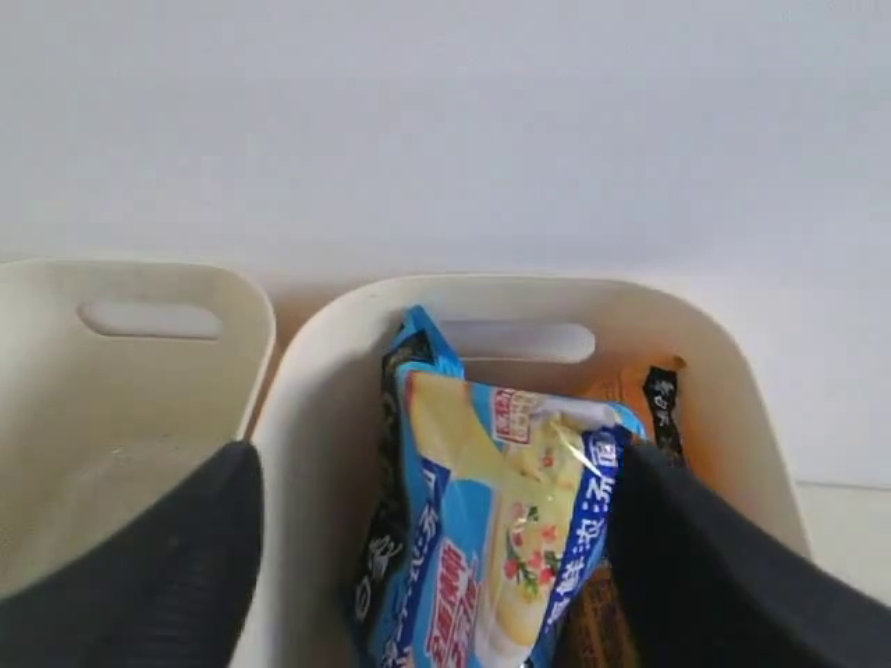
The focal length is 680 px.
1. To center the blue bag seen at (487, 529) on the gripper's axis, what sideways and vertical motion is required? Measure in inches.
0.6 inches right, then 2.6 inches down
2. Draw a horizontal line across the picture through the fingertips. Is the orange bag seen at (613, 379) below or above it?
above
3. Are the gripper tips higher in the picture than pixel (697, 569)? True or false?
true
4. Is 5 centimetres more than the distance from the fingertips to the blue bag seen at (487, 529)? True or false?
false
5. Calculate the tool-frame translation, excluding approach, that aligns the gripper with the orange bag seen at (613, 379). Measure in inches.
3.0 inches right, then 2.4 inches down
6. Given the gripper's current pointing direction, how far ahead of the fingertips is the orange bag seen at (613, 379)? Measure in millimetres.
around 164 millimetres
